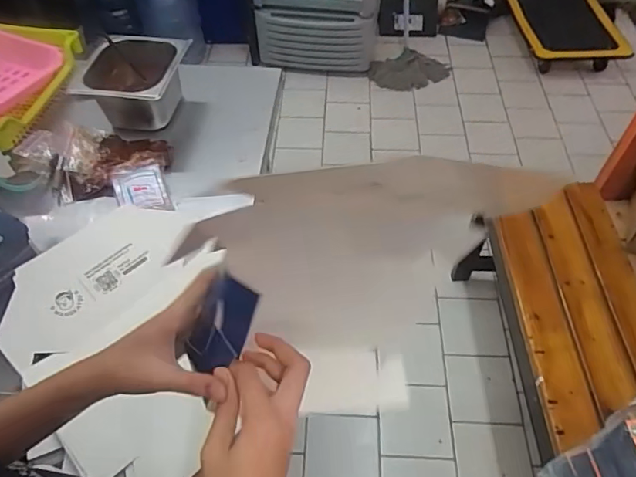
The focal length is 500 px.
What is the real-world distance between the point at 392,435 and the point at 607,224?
765 millimetres

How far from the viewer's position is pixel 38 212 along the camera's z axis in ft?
2.53

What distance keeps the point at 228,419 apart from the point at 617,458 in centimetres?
65.8

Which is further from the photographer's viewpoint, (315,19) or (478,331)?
(315,19)

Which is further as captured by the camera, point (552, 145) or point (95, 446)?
point (552, 145)

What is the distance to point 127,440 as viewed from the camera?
1.800 ft

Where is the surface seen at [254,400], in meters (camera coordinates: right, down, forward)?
(-0.042, 0.107, 0.327)

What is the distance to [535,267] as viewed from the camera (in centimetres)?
116.2

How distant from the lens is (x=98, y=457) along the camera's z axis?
53.5cm

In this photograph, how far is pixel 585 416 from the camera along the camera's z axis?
92.9 cm

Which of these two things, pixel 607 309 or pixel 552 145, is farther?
pixel 552 145

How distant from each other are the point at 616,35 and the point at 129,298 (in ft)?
7.79

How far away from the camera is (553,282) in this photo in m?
1.14

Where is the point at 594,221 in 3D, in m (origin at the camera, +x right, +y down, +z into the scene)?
(0.674, -0.042, 1.207)

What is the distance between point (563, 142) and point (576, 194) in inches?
36.91

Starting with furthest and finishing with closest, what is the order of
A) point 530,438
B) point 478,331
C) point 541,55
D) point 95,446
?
point 541,55, point 478,331, point 530,438, point 95,446

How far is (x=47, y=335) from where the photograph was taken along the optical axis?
24.06 inches

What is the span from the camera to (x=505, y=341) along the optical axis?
1498 millimetres

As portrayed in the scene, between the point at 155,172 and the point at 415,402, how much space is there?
37.90 inches

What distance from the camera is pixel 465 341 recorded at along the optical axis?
1516mm

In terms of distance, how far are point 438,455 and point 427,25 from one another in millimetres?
2127

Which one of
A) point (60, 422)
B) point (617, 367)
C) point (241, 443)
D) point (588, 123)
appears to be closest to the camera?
point (241, 443)

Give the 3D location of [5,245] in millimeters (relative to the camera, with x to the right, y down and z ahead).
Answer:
(-406, 10, 644)
